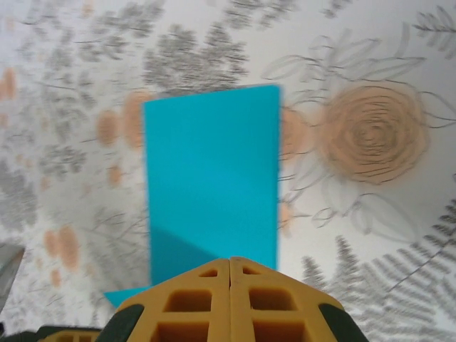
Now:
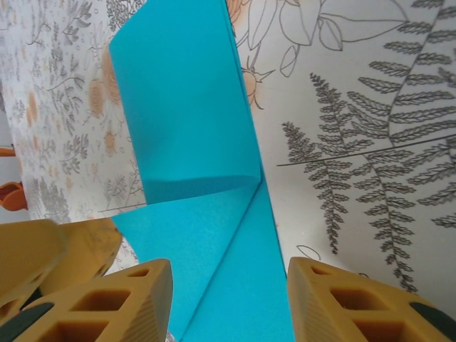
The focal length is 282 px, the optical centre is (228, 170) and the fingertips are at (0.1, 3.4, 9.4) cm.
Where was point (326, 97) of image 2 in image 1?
[345, 257]
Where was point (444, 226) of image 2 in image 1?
out of view
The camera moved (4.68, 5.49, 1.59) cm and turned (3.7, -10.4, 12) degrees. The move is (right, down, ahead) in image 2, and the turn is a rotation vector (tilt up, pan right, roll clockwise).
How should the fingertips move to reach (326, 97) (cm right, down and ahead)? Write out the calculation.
Same point in image 1: (345, 257)
Lens distortion: small
Without the rotation = (345, 257) rotated by (-3.7, 10.4, -12) degrees = (434, 252)
Disparity in y = 252 - 97 = 155 px
Pixels from centre = 252 - 170 = 82 px
Depth = (focal length * move down - pixels from centre * move ahead) / disparity = (282 * 5.49 - 82 * 1.59) / 155 = (1548.18 - 130.38) / 155 = 1417.8 / 155 = 9.1 cm
Right of the camera = (x - centre x) * depth / focal length = (326 - 228) * 9.1 / 282 = 3.2 cm
Down from the camera = (y - centre y) * depth / focal length = (97 - 170) * 9.1 / 282 = -2.4 cm
Offset = (right, down, depth) - fingertips = (3.2, -2.4, 9.1) - (0.1, 3.4, 9.4) = (3.1, -5.8, -0.3) cm
Is that point where the fingertips would close? no
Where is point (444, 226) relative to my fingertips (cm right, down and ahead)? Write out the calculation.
Same point in image 1: out of view, so can't triangulate
Depth by eye: about 7.4 cm
Right of the camera = (x - centre x) * depth / focal length = (444 - 228) * 7.4 / 282 = 5.7 cm
Down from the camera = (y - centre y) * depth / focal length = (226 - 170) * 7.4 / 282 = 1.5 cm
Offset = (right, down, depth) - fingertips = (5.7, 1.5, 7.4) - (0.1, 3.4, 9.4) = (5.6, -1.9, -2.0) cm
Is that point where the fingertips would close? no
